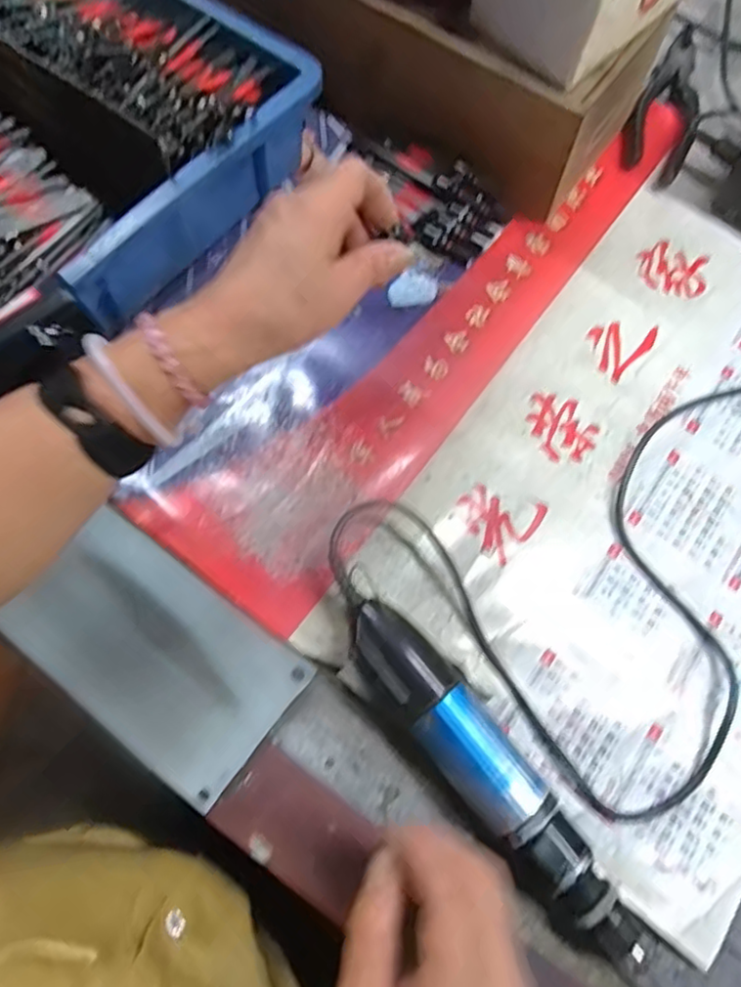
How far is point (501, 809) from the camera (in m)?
0.32
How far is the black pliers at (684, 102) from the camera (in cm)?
52.6
